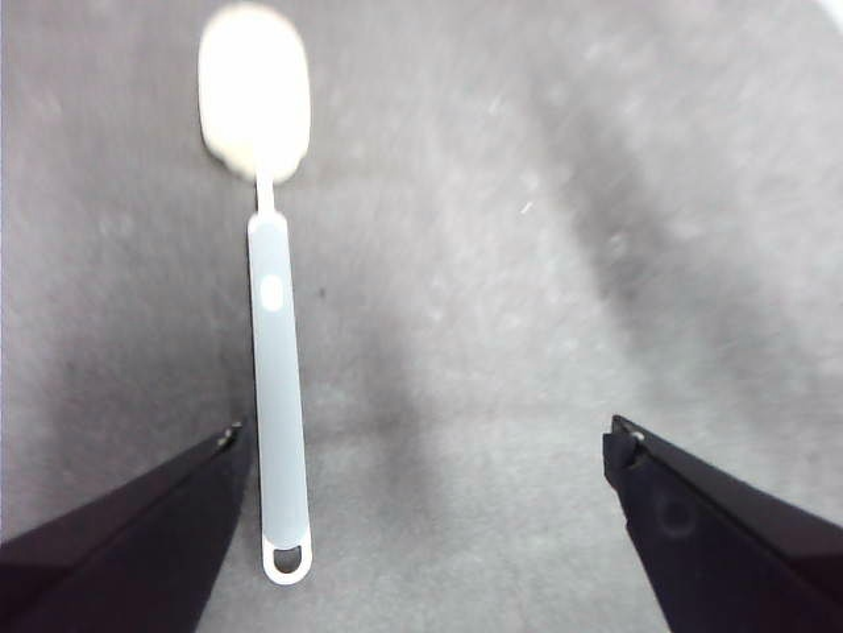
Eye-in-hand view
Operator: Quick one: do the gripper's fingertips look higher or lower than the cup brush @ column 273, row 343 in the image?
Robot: Lower
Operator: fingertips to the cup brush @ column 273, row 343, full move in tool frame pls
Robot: Left: 7.0 centimeters / down: 3.2 centimeters / forward: 12.9 centimeters
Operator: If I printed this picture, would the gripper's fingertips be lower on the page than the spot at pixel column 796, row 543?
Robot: No
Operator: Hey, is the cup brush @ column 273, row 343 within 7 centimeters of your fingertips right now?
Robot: No
